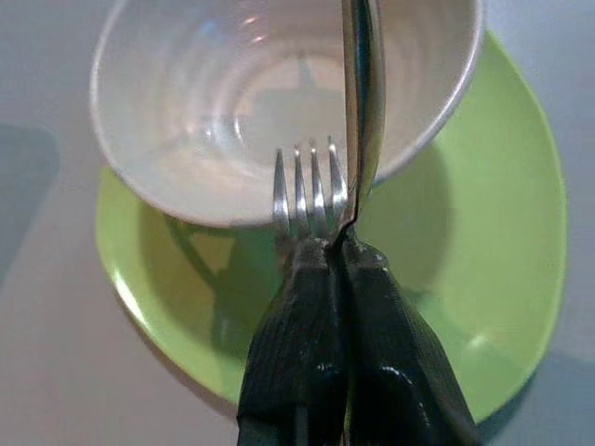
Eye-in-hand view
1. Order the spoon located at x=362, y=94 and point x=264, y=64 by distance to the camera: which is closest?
the spoon located at x=362, y=94
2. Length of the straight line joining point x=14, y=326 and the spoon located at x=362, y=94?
around 24.5 cm
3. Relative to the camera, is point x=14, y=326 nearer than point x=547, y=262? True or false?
false
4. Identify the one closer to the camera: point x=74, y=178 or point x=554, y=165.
point x=554, y=165
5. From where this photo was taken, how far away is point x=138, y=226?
around 20.0 cm
